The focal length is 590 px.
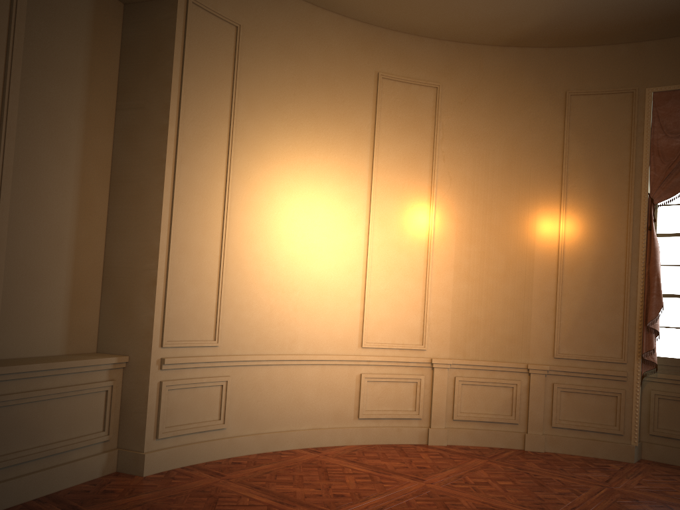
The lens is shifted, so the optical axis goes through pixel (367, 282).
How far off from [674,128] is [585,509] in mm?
3823

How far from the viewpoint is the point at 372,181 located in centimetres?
598

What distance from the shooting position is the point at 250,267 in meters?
5.27

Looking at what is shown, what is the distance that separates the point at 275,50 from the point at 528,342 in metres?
3.83

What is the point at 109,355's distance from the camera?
4545 millimetres

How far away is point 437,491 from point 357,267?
234 cm

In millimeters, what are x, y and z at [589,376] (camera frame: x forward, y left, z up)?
(6004, -2265, -958)

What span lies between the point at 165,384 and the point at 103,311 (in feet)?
2.56

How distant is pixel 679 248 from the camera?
5.96 metres

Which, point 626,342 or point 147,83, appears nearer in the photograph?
point 147,83

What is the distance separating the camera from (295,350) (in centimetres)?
559

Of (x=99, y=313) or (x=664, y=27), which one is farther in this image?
(x=664, y=27)

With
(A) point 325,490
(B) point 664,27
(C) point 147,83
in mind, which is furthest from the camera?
(B) point 664,27

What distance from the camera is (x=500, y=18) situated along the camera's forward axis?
5.74 metres

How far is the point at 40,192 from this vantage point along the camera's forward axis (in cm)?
414

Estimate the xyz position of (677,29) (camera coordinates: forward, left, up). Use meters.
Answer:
(5.75, -3.03, 2.47)

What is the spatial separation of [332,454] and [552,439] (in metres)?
2.31

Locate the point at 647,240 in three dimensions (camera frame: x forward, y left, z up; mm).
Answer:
(5877, -2800, 414)

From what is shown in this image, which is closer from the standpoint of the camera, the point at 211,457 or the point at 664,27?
the point at 211,457

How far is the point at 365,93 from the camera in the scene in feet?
19.6

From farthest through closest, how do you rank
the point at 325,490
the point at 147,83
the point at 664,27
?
the point at 664,27
the point at 147,83
the point at 325,490

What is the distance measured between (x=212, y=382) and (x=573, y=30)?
4.85 m

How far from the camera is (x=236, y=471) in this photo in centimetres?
471
